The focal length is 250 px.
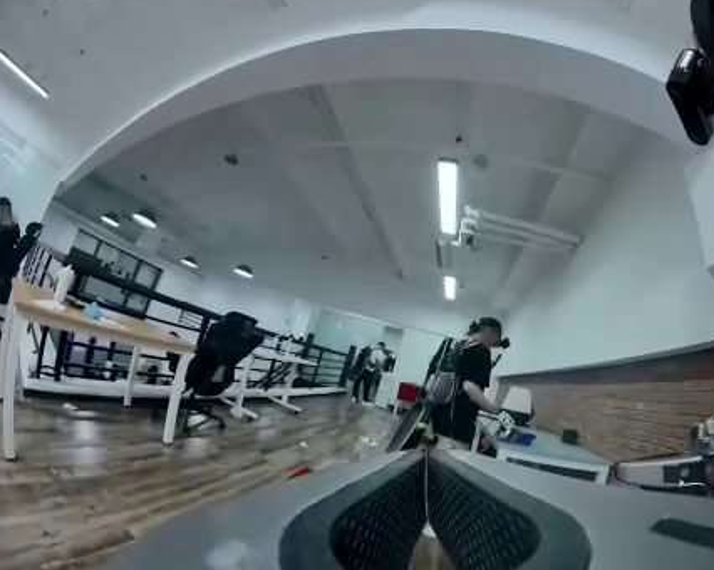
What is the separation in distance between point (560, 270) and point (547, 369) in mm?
1272

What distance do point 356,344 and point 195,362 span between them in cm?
456.7

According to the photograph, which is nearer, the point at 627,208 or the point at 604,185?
the point at 627,208

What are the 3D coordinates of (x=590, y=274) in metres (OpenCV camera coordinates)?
(2.116, -0.190, 1.745)

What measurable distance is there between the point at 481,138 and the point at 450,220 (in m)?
1.003

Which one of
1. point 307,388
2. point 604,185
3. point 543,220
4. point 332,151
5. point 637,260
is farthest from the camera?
point 307,388

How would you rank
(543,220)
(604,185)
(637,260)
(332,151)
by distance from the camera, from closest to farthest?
(637,260) → (604,185) → (543,220) → (332,151)

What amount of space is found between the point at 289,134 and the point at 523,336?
15.042ft

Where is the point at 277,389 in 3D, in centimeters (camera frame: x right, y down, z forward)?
(-133.1, 162.8, 391.5)

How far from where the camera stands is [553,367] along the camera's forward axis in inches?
81.80

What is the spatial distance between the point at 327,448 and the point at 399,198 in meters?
3.431

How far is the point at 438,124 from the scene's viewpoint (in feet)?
7.776

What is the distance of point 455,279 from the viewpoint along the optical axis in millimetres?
4525

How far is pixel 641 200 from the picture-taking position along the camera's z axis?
1107 mm

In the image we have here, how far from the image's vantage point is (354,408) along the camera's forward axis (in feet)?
15.705

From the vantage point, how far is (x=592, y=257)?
1.760 meters

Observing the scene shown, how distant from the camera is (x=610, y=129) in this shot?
49.37 inches

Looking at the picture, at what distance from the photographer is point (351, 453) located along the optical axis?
94.68 inches

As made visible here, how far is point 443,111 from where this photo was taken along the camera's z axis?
2.202m

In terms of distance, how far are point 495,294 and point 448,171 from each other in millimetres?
3621

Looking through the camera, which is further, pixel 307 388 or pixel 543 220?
pixel 307 388

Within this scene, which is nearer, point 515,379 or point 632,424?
point 632,424

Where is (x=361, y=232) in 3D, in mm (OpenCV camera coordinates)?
(67, -1029, 5046)
